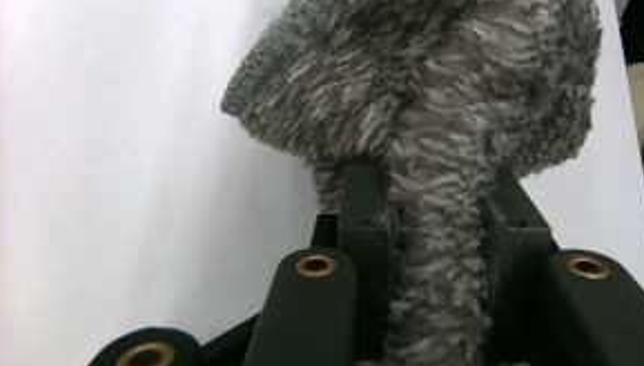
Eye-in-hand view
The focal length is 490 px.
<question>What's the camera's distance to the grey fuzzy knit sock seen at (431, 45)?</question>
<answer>8.5 centimetres.</answer>
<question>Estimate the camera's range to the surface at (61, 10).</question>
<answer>29.0 centimetres.</answer>
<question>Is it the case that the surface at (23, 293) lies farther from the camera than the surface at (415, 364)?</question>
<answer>Yes.</answer>
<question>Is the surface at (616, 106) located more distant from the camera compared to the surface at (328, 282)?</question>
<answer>Yes.</answer>
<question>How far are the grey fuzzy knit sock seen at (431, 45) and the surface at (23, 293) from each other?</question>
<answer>23.3 centimetres.</answer>
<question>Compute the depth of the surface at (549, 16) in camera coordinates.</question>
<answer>7.4 centimetres.</answer>
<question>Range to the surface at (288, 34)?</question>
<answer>8.7 centimetres.</answer>
